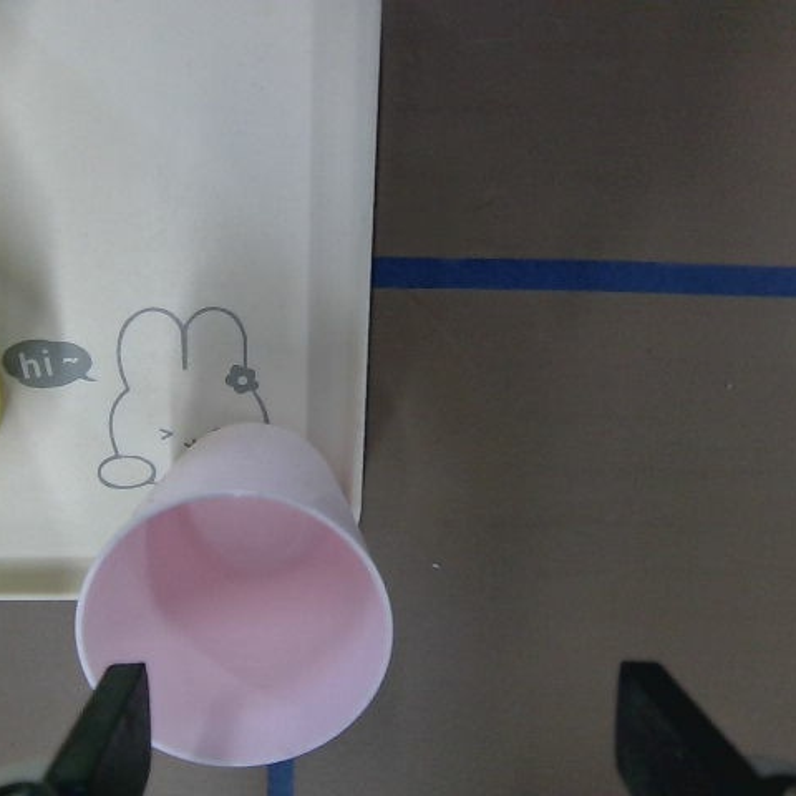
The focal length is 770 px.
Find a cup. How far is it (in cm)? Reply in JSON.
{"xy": [239, 584], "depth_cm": 27.0}
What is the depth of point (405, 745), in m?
0.303
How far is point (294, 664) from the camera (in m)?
0.224
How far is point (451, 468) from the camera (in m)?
0.269
